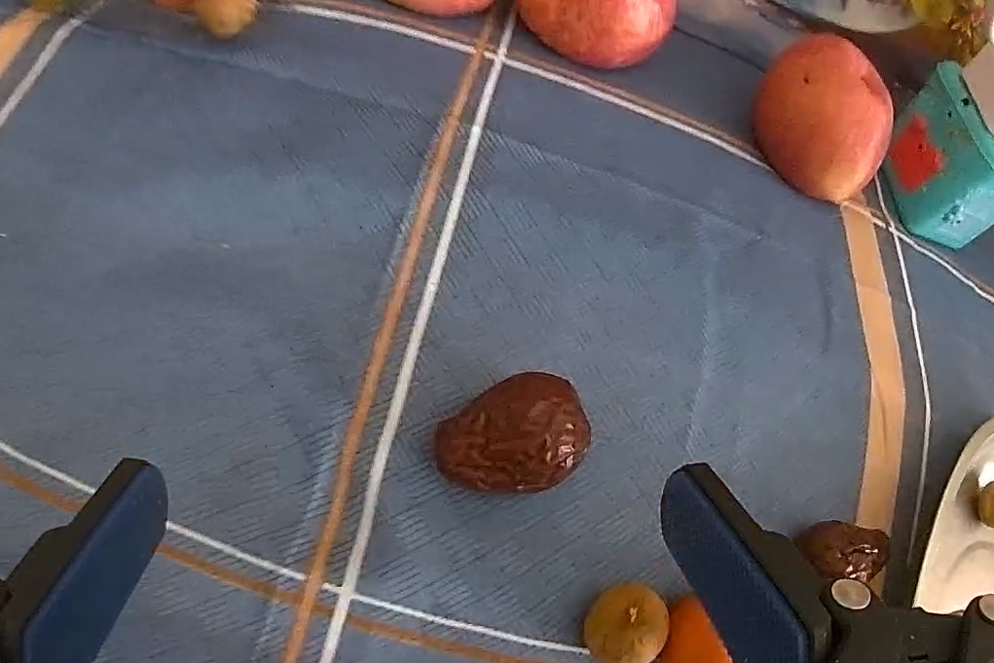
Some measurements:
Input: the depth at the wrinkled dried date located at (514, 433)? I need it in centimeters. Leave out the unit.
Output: 15.6
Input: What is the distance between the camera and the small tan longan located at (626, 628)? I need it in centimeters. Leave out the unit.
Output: 13.9
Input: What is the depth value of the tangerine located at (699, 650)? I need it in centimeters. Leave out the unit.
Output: 13.3
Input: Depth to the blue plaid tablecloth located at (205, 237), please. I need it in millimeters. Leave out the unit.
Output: 195
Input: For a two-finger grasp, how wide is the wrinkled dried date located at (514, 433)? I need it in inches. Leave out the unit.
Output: 1.7
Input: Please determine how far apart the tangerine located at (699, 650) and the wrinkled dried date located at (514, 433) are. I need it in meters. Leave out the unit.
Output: 0.087
